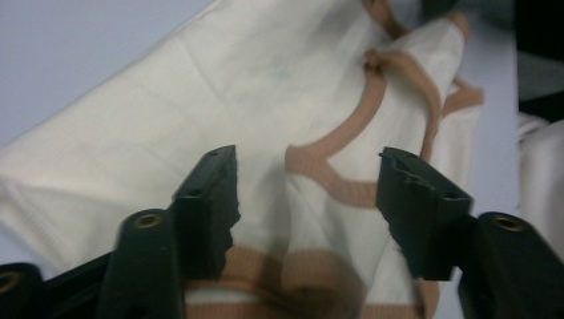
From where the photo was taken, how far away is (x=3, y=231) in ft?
0.40

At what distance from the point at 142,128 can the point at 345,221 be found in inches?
4.59

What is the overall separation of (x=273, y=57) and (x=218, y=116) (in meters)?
0.06

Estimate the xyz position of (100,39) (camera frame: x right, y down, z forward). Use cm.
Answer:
(-12.0, -8.0, 18.9)

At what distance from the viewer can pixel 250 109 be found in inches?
6.75

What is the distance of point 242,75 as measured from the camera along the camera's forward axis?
186mm

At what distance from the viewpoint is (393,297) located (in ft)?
0.41

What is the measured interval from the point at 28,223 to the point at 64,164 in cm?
3.0

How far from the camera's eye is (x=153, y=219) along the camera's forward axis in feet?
0.22

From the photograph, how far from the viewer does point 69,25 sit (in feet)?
0.63

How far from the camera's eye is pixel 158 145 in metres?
0.15

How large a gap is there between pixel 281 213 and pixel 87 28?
7.18 inches

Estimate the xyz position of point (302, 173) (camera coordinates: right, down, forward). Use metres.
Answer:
(0.010, 0.007, 0.148)

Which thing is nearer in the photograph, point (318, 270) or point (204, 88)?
point (318, 270)

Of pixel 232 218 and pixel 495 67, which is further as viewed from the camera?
pixel 495 67

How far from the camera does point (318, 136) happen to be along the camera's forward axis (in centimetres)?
16.7

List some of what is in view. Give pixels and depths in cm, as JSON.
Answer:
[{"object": "garment", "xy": [200, 100], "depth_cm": 17.1}]

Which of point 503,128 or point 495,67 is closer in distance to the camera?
point 503,128
